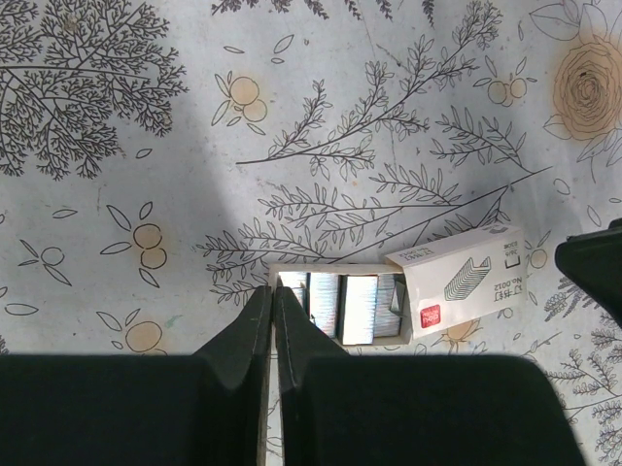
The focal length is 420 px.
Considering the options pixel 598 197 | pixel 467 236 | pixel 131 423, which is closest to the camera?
pixel 131 423

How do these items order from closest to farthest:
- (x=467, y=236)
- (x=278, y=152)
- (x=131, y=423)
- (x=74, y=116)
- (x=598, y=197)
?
(x=131, y=423) < (x=74, y=116) < (x=278, y=152) < (x=467, y=236) < (x=598, y=197)

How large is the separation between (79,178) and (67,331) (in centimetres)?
5.3

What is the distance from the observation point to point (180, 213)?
14.5 centimetres

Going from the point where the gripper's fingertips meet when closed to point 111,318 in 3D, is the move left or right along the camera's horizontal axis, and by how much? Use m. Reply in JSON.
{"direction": "left", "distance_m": 0.058}

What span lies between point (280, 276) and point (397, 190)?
0.190 ft

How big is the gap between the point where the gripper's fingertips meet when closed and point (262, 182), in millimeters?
39

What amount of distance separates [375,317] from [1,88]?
149 mm

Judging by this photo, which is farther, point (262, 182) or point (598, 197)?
point (598, 197)

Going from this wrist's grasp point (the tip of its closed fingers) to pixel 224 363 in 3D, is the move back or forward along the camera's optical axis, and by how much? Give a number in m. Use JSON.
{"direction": "back", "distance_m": 0.072}

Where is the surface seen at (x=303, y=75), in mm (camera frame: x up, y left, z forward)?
(57, 3, 152)

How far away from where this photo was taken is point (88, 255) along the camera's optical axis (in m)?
0.14

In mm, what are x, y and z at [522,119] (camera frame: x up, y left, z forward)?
(48, -89, 183)

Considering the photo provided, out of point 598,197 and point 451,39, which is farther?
point 598,197

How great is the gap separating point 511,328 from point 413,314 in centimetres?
6.8

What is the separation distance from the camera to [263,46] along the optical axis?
0.478ft

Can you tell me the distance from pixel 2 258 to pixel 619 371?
28.3cm

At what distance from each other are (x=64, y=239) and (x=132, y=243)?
2.2 cm

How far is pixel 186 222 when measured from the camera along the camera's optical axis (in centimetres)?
14.6

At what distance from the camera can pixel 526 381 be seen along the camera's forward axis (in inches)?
1.34

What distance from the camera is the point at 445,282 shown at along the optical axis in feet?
0.53

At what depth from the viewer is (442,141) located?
0.17m

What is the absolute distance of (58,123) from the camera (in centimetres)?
12.9

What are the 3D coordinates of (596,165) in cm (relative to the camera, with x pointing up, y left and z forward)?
(3.1, -13.0, 19.9)

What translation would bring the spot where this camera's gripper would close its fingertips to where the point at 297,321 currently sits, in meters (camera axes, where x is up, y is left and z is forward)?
(-0.002, -0.009, -0.044)

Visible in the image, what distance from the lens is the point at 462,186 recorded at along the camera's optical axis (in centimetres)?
17.9

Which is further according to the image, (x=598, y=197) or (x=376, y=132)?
(x=598, y=197)
